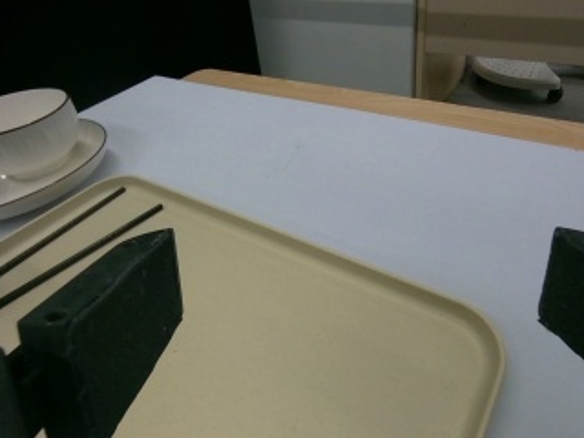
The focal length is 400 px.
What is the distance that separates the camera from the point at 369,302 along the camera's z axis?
0.813 feet

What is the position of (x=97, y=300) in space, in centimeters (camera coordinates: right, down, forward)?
(-3.0, 1.3, 6.5)

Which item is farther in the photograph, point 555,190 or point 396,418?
point 555,190

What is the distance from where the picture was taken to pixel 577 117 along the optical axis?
1.422 m

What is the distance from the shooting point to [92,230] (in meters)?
0.355

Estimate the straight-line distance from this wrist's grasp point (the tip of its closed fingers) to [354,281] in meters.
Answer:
0.156

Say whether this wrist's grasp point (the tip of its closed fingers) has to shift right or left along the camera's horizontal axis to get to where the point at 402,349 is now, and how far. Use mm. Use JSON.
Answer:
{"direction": "right", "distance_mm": 45}

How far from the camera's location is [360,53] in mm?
1503

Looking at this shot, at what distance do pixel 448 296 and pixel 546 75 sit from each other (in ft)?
5.797

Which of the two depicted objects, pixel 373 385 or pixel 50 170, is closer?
pixel 373 385

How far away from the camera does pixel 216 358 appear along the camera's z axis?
0.237m

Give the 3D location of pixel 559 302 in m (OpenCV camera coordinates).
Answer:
(0.059, 0.018, 0.082)

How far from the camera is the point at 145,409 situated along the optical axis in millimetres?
221

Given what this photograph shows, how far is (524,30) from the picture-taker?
1153 mm

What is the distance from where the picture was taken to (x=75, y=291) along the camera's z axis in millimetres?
67

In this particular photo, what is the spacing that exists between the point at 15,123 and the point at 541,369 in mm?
533

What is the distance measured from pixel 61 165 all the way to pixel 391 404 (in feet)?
1.297

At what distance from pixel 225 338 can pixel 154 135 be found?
12.50 inches

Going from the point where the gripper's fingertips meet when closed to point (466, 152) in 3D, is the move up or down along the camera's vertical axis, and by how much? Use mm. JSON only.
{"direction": "up", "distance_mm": 69}

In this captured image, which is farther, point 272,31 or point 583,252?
point 272,31

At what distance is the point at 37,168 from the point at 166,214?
15.3cm

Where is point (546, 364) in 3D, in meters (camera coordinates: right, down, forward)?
(0.136, 0.078, 0.200)

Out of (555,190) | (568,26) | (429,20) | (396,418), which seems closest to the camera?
(396,418)

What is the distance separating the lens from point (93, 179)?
1.392 ft

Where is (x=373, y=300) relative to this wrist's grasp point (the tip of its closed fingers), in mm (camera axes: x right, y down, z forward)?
(34, 45, 138)

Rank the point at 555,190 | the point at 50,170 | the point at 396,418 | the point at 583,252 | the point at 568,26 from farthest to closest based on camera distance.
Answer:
the point at 568,26, the point at 50,170, the point at 555,190, the point at 396,418, the point at 583,252

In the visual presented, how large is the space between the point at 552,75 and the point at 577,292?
6.247 ft
